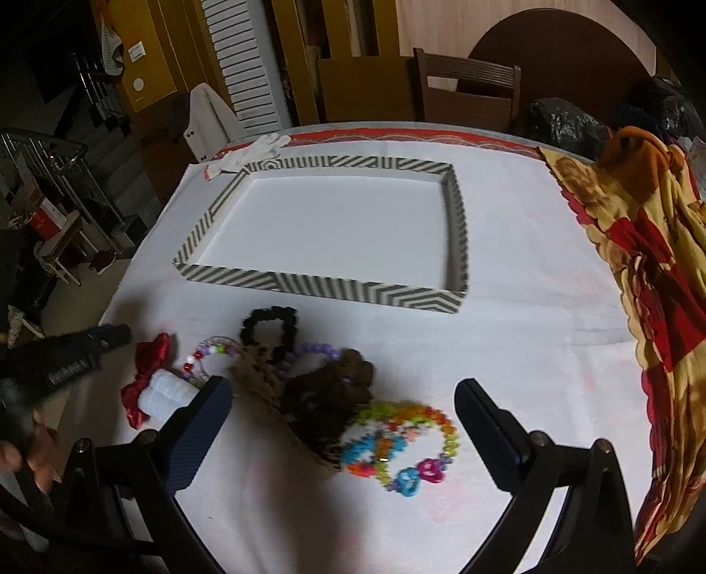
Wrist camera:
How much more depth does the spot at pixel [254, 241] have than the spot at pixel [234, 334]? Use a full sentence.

Subtracting the depth of the spot at pixel [234, 334] from that of the spot at pixel [254, 241] gives 71 millimetres.

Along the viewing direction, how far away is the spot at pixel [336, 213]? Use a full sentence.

The image puts the spot at pixel [336, 213] at a depth of 341 millimetres.

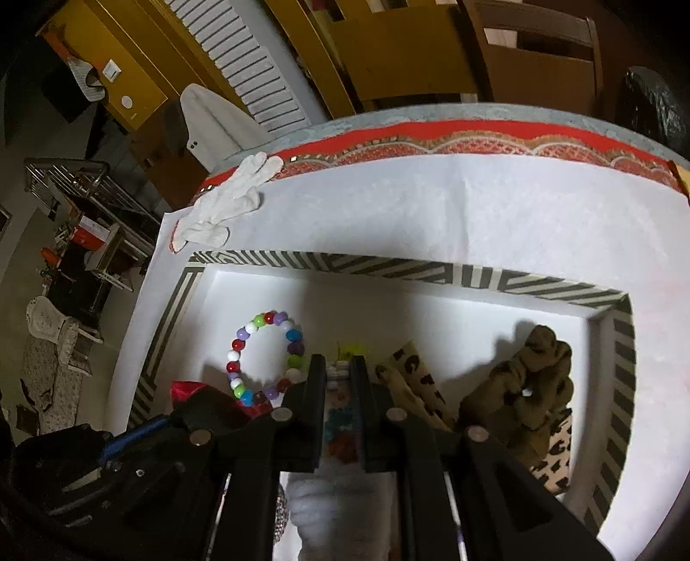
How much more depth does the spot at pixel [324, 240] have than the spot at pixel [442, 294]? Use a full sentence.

Subtracting the depth of the spot at pixel [442, 294] from that of the spot at pixel [324, 240] gives 71 millimetres.

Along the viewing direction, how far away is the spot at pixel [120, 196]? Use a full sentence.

The image puts the spot at pixel [120, 196] at a depth of 1502 millimetres.

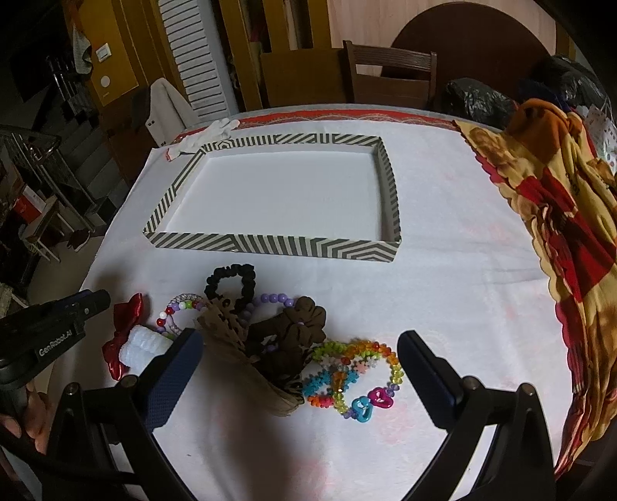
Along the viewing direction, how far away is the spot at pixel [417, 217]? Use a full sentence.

The image puts the spot at pixel [417, 217] at a depth of 285 millimetres.

